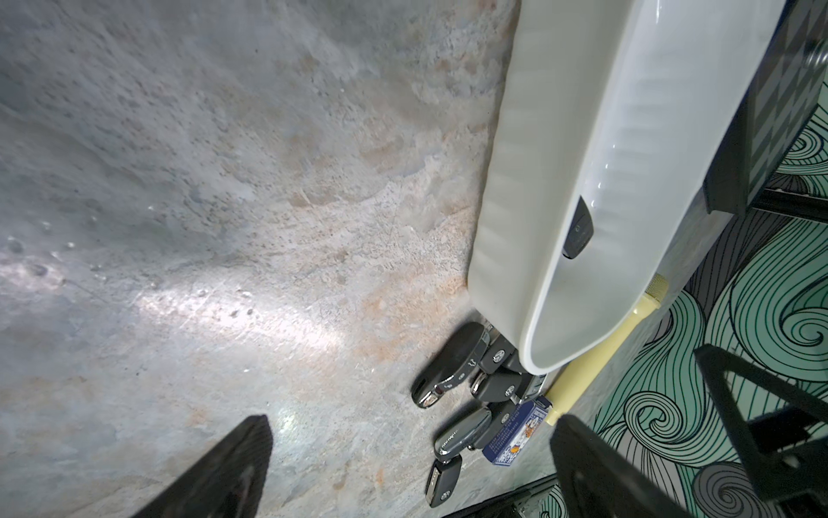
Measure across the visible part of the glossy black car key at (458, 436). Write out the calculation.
Actual size ≈ 6.6 cm
Opposite edges: (435, 456), (490, 410)
Size in pixels = sqrt((490 - 435)^2 + (456 - 410)^2) = 72 px
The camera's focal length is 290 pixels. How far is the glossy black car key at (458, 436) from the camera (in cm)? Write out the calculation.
Distance from the camera = focal length * actual size / size in pixels = 290 * 6.6 / 72 = 26.6 cm
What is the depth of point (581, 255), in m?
0.280
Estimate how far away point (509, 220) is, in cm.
16.2
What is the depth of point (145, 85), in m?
0.090
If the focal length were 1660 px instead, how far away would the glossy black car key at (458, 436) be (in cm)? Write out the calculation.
Distance from the camera = focal length * actual size / size in pixels = 1660 * 6.6 / 72 = 152.2 cm
